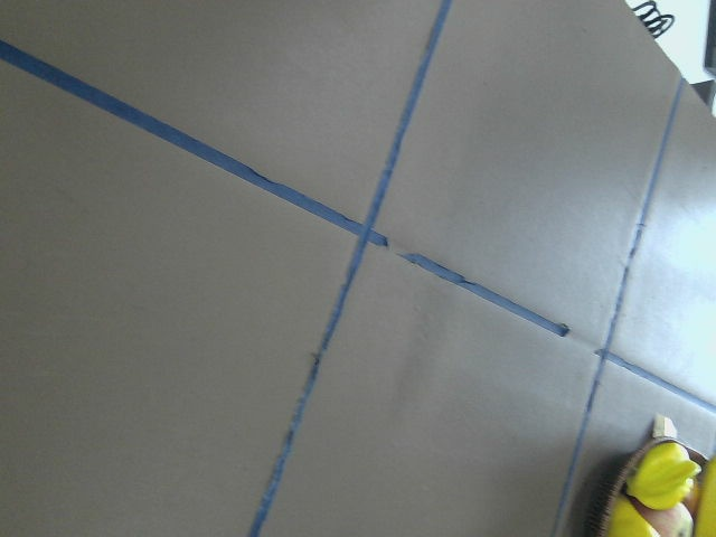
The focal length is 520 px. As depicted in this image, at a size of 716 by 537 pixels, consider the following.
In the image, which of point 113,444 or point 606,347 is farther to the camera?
point 606,347

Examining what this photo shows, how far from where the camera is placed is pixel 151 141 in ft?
1.102

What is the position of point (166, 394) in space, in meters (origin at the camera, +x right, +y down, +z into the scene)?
(-0.130, 0.083, 0.351)

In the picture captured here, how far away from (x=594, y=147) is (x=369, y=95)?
31.9 centimetres

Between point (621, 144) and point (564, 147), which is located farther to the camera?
point (621, 144)

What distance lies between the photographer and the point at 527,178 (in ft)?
1.784

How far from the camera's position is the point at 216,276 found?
0.365 m

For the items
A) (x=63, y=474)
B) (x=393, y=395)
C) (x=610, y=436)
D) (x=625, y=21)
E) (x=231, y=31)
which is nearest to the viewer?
(x=63, y=474)

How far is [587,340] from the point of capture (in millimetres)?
624

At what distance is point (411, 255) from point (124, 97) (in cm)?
25.5

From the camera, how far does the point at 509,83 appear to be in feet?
1.704

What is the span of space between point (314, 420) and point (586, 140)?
0.439m

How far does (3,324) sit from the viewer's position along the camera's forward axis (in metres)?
0.297

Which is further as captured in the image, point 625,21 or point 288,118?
point 625,21

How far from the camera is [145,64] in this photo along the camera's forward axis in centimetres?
33.1

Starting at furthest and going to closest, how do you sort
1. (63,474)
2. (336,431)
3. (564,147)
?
1. (564,147)
2. (336,431)
3. (63,474)

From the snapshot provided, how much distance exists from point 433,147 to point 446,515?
35.4 cm

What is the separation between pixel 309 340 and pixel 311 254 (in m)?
0.068

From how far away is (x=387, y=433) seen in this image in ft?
1.510

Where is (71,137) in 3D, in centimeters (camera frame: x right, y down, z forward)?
(-17.2, -8.0, 31.0)

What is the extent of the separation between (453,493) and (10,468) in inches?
14.92

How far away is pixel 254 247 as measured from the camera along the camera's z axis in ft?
1.245

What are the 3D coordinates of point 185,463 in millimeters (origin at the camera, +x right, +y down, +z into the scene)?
(-120, 133, 361)
